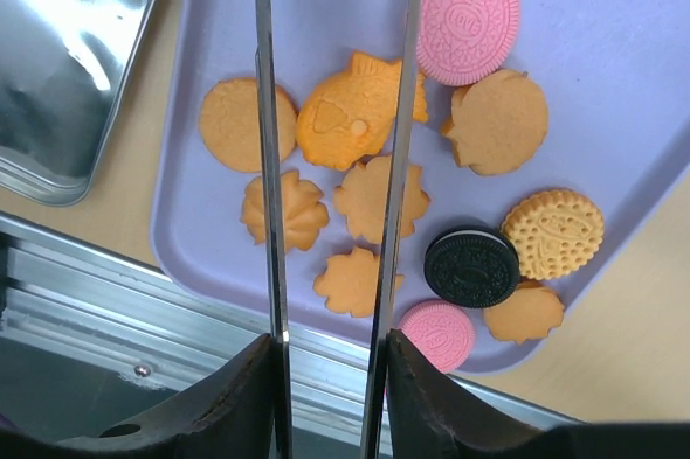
A gripper heading camera-right to come level with the black round halts here. Which error is this, overshot or stopped short?
=> Stopped short
If the camera swivels sideways, in which direction, right or left, does the black round get centred before it is lost?
=> Right
